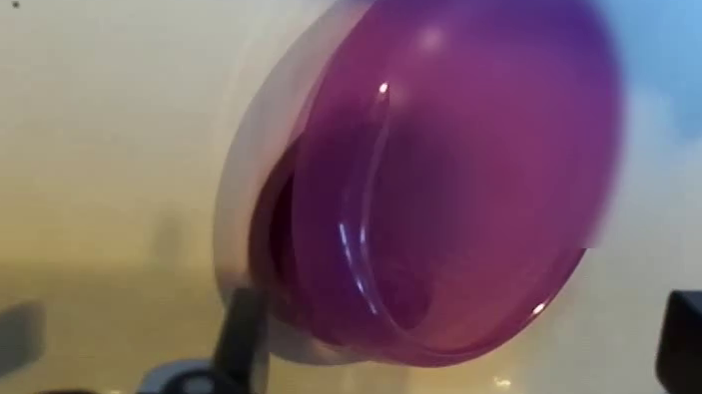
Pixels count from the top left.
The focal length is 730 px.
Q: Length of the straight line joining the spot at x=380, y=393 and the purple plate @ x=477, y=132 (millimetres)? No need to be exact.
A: 149
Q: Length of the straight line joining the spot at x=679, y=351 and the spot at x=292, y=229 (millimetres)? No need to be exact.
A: 154
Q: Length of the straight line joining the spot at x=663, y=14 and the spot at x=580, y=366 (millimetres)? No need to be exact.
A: 216
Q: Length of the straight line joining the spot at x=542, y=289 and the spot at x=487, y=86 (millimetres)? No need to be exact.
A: 116
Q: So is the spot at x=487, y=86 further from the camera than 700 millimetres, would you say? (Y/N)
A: N
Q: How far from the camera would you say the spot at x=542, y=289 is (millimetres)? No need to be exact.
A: 360
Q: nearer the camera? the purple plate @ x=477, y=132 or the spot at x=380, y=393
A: purple plate @ x=477, y=132
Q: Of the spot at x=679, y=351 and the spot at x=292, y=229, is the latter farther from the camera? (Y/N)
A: Y
